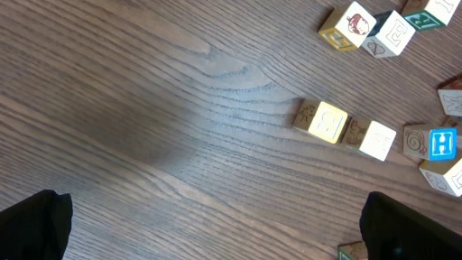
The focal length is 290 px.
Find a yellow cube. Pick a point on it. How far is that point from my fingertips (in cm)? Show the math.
Where the fingertips would meet: pixel (202, 208), depth ≈ 9.5 cm
Yellow cube: pixel (321, 118), depth ≈ 26.1 cm
Ahead = object depth - fingertip depth = 26.1 - 9.5 = 16.6 cm
Right of the fingertips ≈ 10.5 cm
Down from the fingertips ≈ -2.1 cm
Straight-line distance = √(ahead² + right² + down²) = √(16.6² + 10.5² + (-2.1)²) = 19.8 cm
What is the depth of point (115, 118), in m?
0.259
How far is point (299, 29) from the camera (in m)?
0.284
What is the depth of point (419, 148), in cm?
29.1
